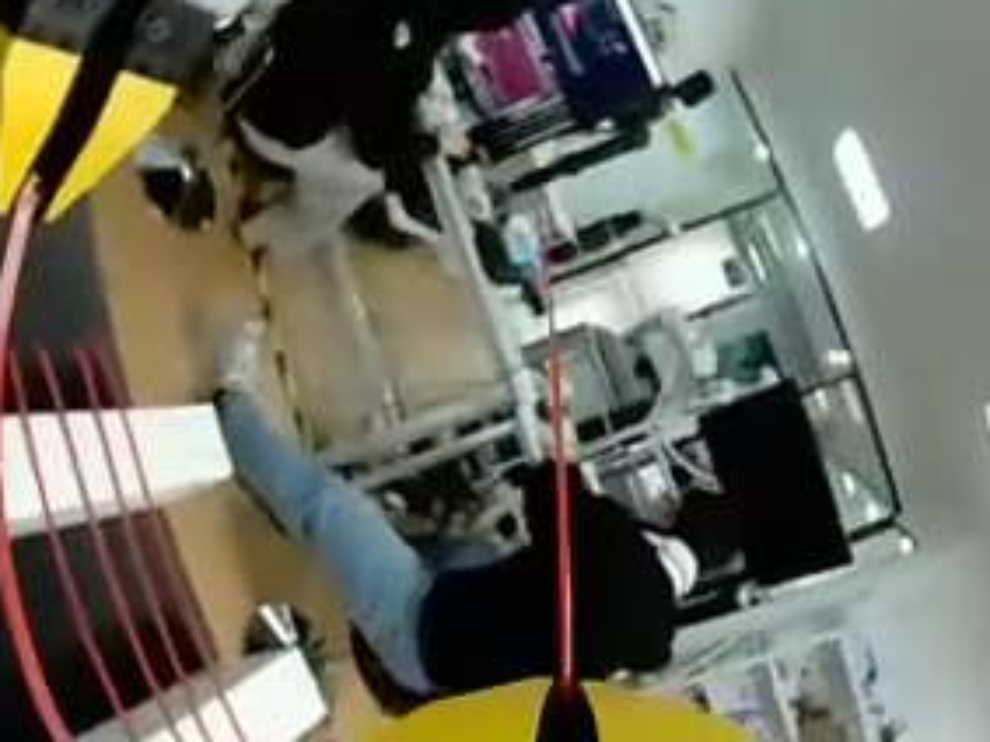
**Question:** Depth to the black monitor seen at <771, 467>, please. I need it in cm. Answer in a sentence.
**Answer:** I'd say 221.3 cm.

